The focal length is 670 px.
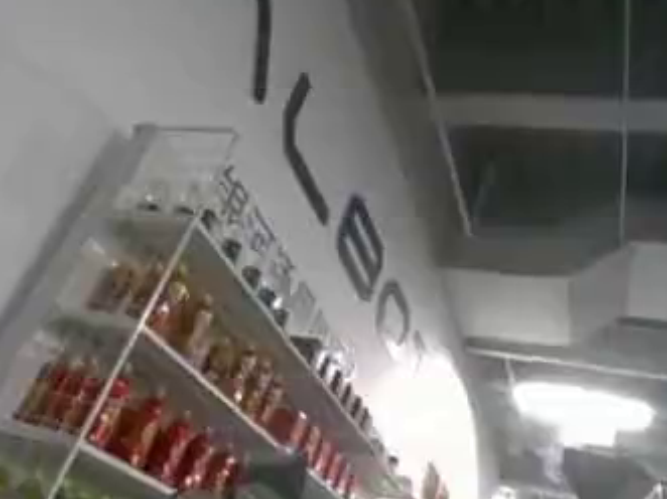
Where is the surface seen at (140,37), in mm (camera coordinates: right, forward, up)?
(-573, 2151, 633)

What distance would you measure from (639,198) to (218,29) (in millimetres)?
3588

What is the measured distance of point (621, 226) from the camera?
4670mm

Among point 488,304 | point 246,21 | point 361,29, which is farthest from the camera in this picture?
point 488,304

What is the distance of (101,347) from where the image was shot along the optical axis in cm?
183.5

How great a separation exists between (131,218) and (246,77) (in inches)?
37.74

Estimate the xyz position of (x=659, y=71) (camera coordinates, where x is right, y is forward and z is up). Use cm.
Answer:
(182.9, 364.0, 99.9)

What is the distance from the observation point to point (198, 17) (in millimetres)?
2388

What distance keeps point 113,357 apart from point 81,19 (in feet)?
3.00

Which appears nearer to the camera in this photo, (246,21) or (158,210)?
(158,210)

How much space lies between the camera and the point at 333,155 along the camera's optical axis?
342.6 centimetres

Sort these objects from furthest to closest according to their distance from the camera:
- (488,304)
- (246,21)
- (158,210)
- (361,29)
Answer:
(488,304) → (361,29) → (246,21) → (158,210)

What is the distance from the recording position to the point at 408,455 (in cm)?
499.4

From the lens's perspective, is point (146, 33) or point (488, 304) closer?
point (146, 33)

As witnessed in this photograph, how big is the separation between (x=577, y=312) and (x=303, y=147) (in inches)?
113.92

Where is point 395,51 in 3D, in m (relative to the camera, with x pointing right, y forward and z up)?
(0.374, 3.965, 1.140)

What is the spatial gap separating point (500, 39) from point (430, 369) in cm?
254.7

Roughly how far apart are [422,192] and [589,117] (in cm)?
124.9

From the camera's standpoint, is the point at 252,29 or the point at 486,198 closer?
the point at 252,29

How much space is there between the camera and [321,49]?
317.9cm

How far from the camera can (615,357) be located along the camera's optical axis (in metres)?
5.61

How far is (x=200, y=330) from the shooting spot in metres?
2.05

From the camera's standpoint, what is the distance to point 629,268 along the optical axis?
4.85m
